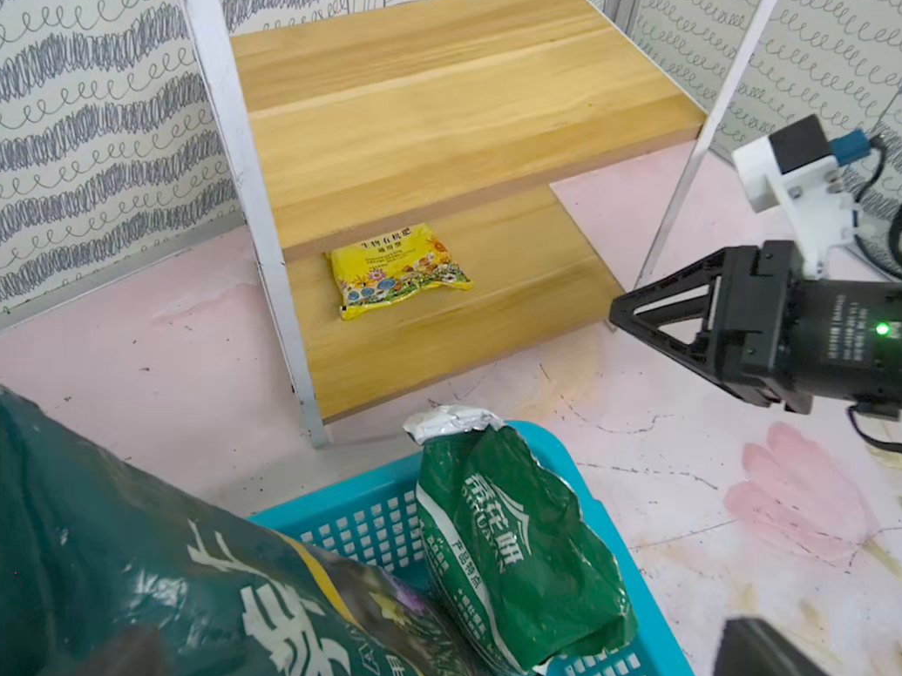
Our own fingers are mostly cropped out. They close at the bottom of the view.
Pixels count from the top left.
my fingertips and the green bag at column 525, row 571, less than 83mm apart?
1. Yes
2. No
=> 2.
How distant is the yellow bag at column 403, row 262 from the gripper fingertips?
1. 201mm
2. 285mm
3. 406mm
=> 3.
